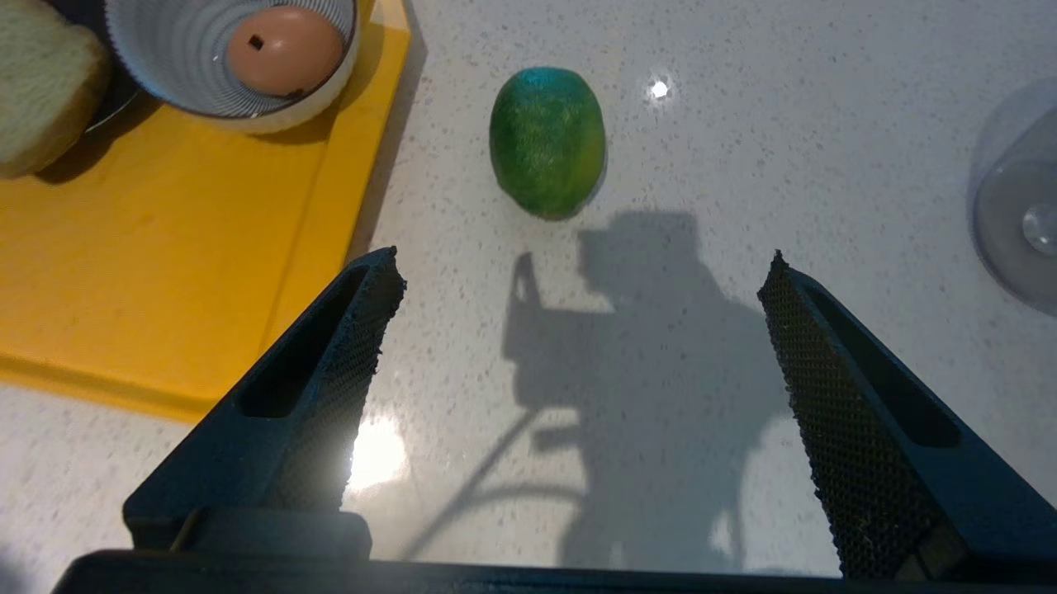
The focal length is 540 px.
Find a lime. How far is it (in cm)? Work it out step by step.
Location: (546, 140)
Endpoints: (547, 67), (547, 220)
Span in pixels = 220 − 67 = 153 px
True span ≈ 8.1 cm
Distance = focal length × true span / span in pixels = 540 × 8.1 / 153 = 28.6 cm
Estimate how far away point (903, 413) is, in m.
0.085
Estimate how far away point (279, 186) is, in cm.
31.3
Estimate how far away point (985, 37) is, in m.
0.375
